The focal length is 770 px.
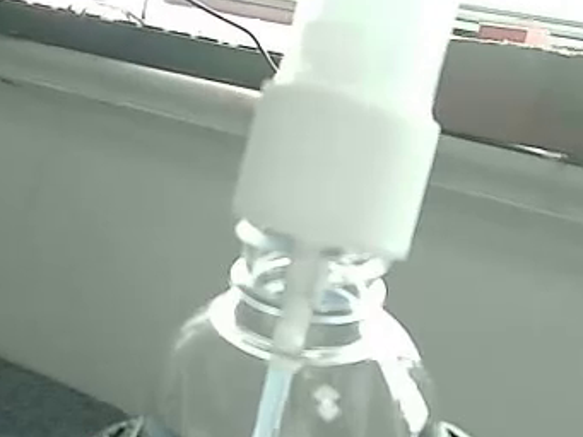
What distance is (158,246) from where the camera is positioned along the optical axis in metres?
0.58

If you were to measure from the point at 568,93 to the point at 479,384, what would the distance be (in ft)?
0.61

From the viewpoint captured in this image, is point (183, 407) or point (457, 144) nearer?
point (183, 407)

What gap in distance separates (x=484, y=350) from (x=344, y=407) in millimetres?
409

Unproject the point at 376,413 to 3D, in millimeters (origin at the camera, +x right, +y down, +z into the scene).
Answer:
(11, 26, 100)

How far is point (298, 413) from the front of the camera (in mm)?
98

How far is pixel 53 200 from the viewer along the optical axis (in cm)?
61.8

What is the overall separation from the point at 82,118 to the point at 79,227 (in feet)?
0.28

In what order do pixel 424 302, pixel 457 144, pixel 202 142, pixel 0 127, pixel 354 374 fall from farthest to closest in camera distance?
pixel 0 127 > pixel 202 142 > pixel 424 302 > pixel 457 144 > pixel 354 374

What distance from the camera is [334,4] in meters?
0.09

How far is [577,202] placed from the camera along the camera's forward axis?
42.7 cm

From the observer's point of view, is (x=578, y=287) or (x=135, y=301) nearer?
(x=578, y=287)

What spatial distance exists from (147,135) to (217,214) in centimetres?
8.1

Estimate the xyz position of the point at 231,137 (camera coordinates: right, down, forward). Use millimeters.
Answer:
(-42, -56, 544)

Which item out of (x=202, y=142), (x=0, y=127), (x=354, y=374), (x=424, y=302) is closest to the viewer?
(x=354, y=374)

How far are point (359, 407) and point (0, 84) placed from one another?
1.965ft

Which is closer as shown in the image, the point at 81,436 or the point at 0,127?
the point at 81,436

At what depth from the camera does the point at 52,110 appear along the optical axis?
0.61m

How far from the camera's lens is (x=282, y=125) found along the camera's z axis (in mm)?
96

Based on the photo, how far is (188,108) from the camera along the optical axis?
0.54 metres

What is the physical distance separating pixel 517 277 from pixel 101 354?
13.06 inches

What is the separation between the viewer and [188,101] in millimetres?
539

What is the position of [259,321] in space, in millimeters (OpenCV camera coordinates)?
(-4, 14, 101)
